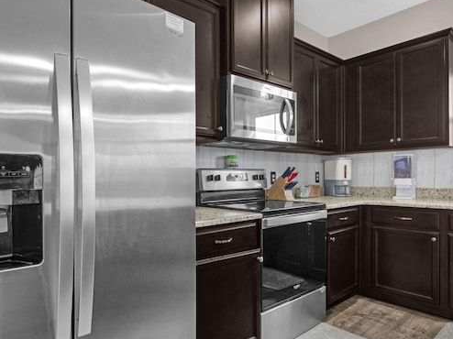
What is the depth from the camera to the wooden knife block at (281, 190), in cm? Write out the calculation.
Opposite edges: (266, 193), (292, 193)
True size parallel to the image plane ≈ 23.4 cm
Size in the image = 292 − 266 = 26 px
Focal length ≈ 310 px
Depth = focal length × true size ÷ size in the image = 310 × 23.4 ÷ 26 = 279.0 cm
